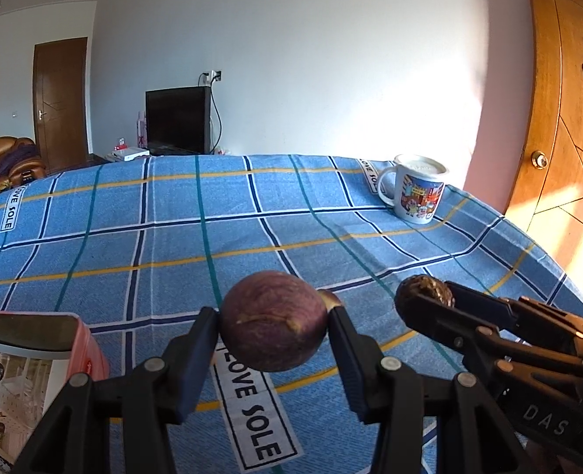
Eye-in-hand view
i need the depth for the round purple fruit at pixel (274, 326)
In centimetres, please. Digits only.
9.7
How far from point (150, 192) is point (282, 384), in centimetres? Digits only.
29.4
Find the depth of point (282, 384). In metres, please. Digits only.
0.157
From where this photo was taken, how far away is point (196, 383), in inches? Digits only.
3.0
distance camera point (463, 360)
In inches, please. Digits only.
3.7
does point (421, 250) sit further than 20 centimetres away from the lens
yes
